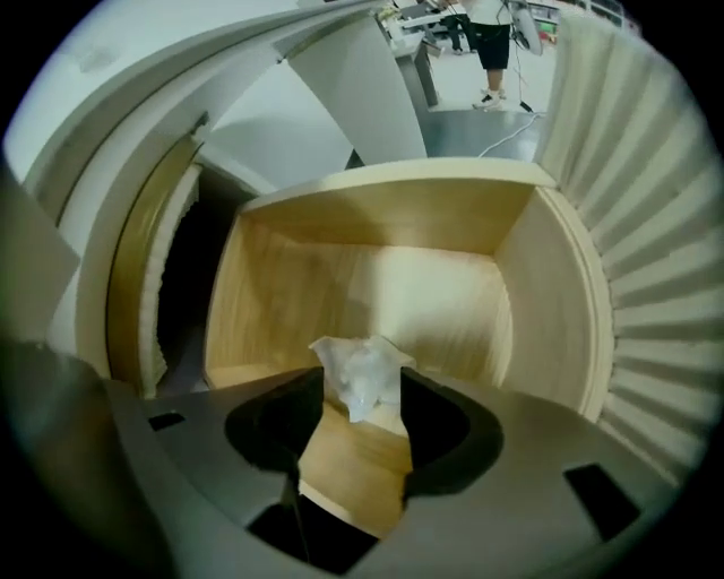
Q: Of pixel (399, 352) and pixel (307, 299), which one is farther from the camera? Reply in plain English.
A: Pixel (307, 299) is further.
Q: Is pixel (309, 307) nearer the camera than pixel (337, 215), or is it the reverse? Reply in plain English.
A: That's pixel (337, 215).
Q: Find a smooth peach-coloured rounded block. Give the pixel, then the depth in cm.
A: I don't see the smooth peach-coloured rounded block anywhere in the frame.
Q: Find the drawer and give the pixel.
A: (373, 288)
